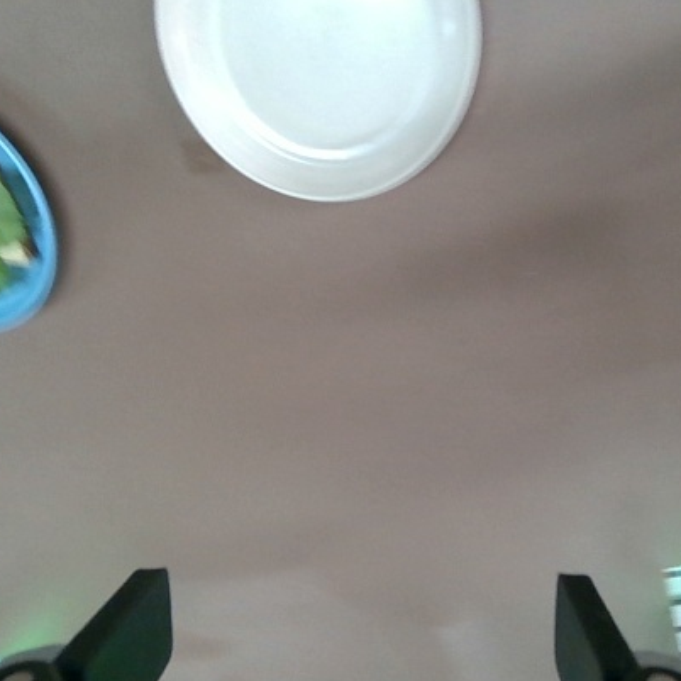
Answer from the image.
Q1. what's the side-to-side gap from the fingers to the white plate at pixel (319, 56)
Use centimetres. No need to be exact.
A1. I'd say 5 centimetres to the left.

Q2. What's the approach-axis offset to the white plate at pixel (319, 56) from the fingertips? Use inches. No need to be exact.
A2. 11 inches in the pointing direction.

